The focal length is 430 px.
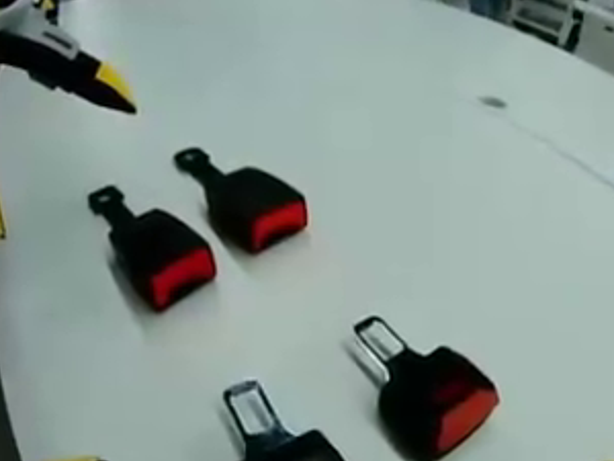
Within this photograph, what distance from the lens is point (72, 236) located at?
31.3cm

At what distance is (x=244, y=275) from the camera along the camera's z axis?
0.945 feet

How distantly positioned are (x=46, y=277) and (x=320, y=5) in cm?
94.1

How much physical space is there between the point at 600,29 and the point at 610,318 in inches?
115.57

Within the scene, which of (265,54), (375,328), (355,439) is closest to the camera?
(355,439)

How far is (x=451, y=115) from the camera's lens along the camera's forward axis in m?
0.496

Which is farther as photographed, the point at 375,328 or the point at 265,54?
the point at 265,54

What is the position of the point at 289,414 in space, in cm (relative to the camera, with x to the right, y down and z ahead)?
(-1.0, 9.6, 21.3)

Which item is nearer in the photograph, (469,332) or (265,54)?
(469,332)

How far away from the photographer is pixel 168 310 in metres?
0.263

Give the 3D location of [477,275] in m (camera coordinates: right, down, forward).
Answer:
(0.123, 0.032, 0.295)

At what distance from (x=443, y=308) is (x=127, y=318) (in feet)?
0.670

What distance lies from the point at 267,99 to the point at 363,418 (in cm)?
39.6

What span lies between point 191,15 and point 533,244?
2.882 ft

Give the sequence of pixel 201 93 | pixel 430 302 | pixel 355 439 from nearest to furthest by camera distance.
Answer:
pixel 355 439, pixel 430 302, pixel 201 93

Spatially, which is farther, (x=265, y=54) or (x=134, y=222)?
(x=265, y=54)

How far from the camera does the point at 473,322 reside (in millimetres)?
262

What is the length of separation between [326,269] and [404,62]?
1.572ft

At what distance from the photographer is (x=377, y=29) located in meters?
0.800

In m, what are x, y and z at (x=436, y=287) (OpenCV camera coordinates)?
(0.088, 0.039, 0.284)

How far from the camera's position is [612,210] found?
0.372 m

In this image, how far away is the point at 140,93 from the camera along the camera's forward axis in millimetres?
526

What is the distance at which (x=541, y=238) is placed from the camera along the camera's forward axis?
1.081 feet
